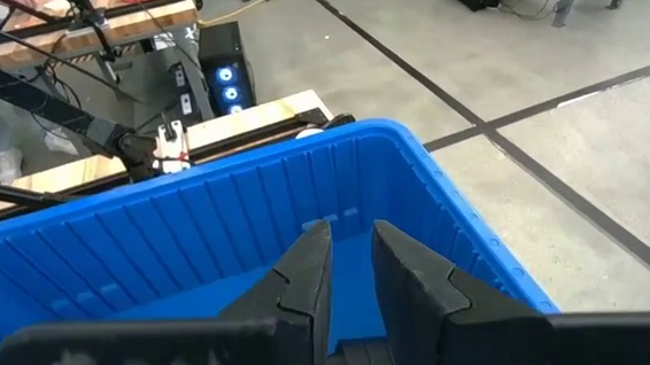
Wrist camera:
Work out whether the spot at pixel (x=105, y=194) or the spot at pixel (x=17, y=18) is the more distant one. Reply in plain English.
Comparing how far the spot at pixel (x=105, y=194) and the spot at pixel (x=17, y=18) are from the camera, the farther is the spot at pixel (x=17, y=18).
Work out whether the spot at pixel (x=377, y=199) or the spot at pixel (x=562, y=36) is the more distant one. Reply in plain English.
Comparing how far the spot at pixel (x=377, y=199) and the spot at pixel (x=562, y=36) are from the camera, the farther is the spot at pixel (x=562, y=36).
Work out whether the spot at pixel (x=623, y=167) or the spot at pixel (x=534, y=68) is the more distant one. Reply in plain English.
Comparing how far the spot at pixel (x=623, y=167) and the spot at pixel (x=534, y=68) are from the camera, the farther is the spot at pixel (x=534, y=68).
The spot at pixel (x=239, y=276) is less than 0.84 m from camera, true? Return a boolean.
true
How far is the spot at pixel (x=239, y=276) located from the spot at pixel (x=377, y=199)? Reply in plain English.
The spot at pixel (x=239, y=276) and the spot at pixel (x=377, y=199) are 0.23 m apart.
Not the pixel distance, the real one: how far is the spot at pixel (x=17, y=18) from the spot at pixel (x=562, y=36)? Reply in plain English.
Measured in 3D, the distance from the spot at pixel (x=17, y=18) to the spot at pixel (x=562, y=36) is 3.32 m.
